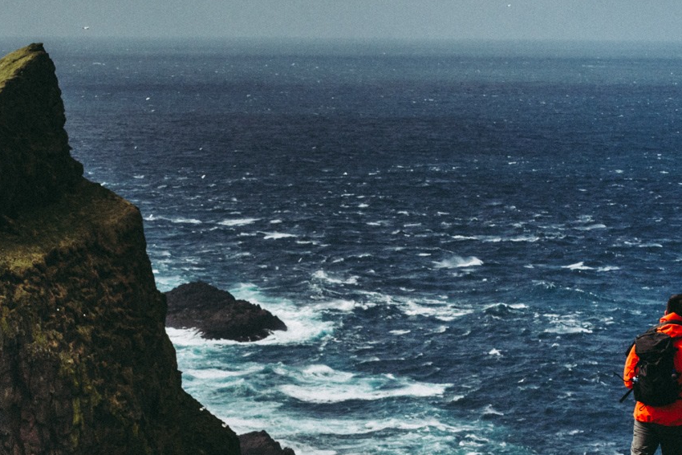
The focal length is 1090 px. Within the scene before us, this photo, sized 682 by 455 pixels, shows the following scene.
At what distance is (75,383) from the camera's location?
4415cm

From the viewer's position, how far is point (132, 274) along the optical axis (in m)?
48.6

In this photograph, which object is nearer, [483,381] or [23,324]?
[23,324]

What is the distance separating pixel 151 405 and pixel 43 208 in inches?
402

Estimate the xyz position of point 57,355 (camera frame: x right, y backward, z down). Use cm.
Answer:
(-1160, -4358, 523)

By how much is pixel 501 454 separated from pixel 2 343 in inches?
1341

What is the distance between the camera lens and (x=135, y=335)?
47.5 metres

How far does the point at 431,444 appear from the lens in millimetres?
66613

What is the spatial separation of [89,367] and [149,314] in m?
4.49

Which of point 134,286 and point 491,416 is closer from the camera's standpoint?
point 134,286

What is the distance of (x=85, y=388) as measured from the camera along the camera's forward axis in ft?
146

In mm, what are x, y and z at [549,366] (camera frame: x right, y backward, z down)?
(15138, -80177, 10231)

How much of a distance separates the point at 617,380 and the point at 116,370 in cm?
4307

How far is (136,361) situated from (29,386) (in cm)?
561

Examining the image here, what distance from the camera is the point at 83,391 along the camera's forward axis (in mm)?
44439

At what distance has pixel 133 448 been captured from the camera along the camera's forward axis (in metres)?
45.4

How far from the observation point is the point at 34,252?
45.8 metres

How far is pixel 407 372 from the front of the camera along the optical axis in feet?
259

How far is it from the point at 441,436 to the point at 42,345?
31695mm

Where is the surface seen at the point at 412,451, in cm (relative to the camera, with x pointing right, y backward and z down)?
(436, -6561, 1363)

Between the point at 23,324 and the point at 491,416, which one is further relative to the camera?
the point at 491,416
